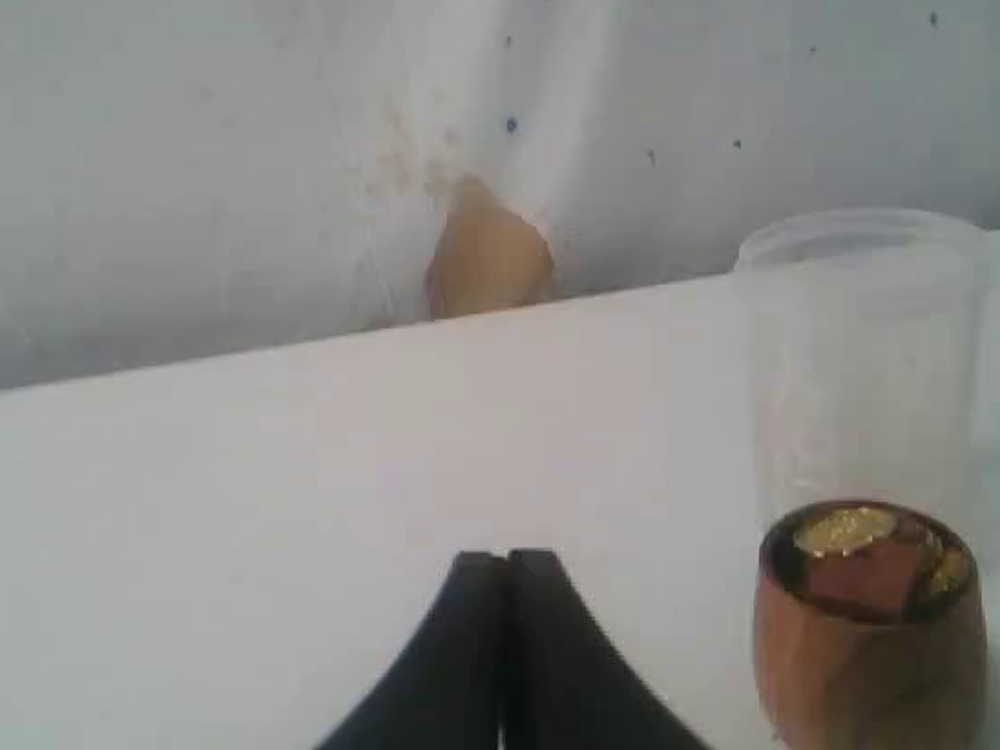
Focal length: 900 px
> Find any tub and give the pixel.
column 864, row 358
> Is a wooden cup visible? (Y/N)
Y
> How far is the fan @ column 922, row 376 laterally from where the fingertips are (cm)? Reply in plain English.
I don't see any fan in this image.
